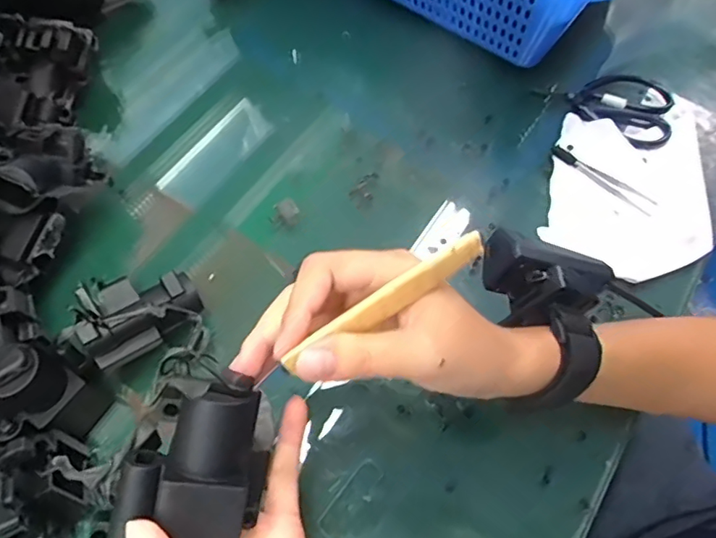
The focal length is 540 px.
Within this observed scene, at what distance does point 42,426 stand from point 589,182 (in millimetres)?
414

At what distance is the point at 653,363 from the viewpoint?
1.014 ft

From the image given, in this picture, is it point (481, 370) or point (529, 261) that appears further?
point (529, 261)

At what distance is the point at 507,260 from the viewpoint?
29.3cm

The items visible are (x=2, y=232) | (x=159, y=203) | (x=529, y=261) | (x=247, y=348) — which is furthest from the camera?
(x=159, y=203)

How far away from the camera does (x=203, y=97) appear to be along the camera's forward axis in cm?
86.3

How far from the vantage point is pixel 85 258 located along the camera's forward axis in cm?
40.1

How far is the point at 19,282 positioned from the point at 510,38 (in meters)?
0.407

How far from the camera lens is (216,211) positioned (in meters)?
0.841

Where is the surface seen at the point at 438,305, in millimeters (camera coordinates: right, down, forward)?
(35, 16, 239)

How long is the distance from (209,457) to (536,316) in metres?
0.185

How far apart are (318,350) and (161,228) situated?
624 millimetres

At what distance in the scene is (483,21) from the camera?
17.68 inches

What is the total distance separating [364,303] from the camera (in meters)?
0.228

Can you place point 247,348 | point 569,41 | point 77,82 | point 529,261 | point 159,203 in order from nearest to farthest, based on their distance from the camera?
point 247,348, point 529,261, point 77,82, point 569,41, point 159,203

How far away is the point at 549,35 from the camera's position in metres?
0.426

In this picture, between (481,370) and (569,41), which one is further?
(569,41)

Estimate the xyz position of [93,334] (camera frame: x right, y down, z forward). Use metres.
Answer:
(-0.146, 0.036, 0.299)

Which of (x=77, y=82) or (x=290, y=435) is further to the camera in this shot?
(x=77, y=82)

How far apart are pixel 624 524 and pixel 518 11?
1.487 feet

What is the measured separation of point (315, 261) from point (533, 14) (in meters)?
0.300

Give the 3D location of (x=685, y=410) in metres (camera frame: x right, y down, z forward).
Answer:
(0.200, 0.087, 0.330)

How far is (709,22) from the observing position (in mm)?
694
